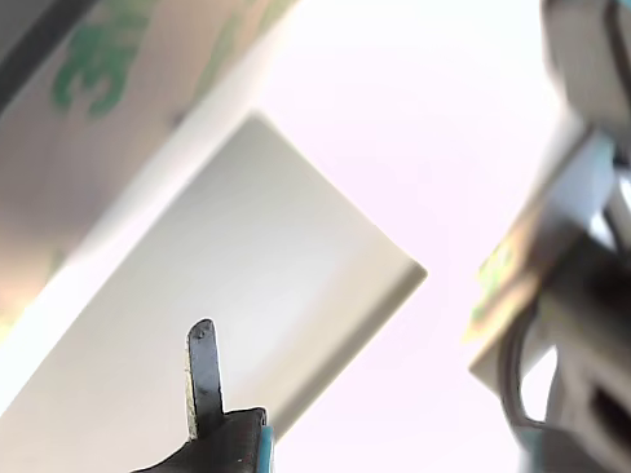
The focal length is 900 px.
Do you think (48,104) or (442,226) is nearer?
(48,104)

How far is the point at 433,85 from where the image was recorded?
0.172 meters

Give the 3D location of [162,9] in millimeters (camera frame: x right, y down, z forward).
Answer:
(-22, -33, 124)

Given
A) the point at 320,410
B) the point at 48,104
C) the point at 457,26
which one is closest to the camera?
the point at 48,104

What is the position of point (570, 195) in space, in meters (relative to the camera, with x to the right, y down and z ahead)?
(0.067, -0.011, 0.228)

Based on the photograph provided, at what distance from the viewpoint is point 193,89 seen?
0.137 meters

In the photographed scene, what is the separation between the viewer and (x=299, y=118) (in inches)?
6.12

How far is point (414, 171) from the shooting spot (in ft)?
0.602

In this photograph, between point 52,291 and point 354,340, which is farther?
point 354,340

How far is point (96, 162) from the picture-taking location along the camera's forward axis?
0.436 ft

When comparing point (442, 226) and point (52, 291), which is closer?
point (52, 291)

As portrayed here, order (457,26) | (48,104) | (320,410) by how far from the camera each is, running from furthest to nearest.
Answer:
(320,410) → (457,26) → (48,104)

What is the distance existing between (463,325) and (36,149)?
0.138 metres

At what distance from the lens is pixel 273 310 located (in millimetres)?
182

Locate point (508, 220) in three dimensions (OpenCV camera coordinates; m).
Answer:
(0.047, -0.004, 0.215)

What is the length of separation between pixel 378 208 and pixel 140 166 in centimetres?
6.0

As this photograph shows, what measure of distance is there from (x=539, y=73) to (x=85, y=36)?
0.109 meters

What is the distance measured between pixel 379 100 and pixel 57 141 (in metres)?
0.065

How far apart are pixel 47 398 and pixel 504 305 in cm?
13.1

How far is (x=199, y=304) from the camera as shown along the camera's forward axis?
16.7 cm

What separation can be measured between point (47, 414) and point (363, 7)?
9.4 centimetres

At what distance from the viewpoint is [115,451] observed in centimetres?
17.6

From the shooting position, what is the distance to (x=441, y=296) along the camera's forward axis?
0.709 feet
